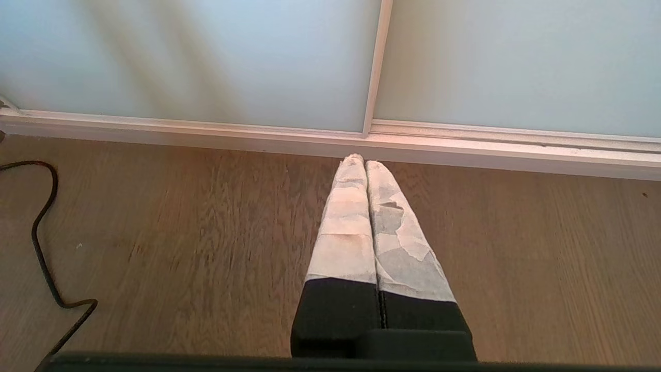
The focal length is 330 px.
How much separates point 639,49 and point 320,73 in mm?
508

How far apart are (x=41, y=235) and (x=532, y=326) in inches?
43.16

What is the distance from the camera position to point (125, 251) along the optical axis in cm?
73.1

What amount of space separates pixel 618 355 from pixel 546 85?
0.573 meters

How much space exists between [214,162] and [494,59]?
0.649 m

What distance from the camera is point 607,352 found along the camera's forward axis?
2.221ft

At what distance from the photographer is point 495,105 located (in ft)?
2.124

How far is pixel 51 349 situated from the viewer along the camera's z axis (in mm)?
627

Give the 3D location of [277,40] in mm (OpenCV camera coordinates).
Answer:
(-93, -242, 553)

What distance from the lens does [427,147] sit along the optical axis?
77.7cm

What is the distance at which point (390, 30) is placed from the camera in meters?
0.515

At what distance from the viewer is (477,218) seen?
78.6cm

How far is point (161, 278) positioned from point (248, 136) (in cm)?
36.8

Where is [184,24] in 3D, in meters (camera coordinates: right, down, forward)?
(-0.242, -0.263, 0.536)

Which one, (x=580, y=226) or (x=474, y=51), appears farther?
(x=580, y=226)

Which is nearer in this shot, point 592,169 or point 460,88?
point 460,88

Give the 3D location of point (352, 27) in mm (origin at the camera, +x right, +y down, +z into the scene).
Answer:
(30, -247, 517)

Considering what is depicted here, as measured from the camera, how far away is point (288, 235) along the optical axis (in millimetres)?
755

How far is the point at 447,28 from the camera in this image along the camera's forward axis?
0.502m

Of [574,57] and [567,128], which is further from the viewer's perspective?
[567,128]

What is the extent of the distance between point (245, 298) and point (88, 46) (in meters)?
0.561
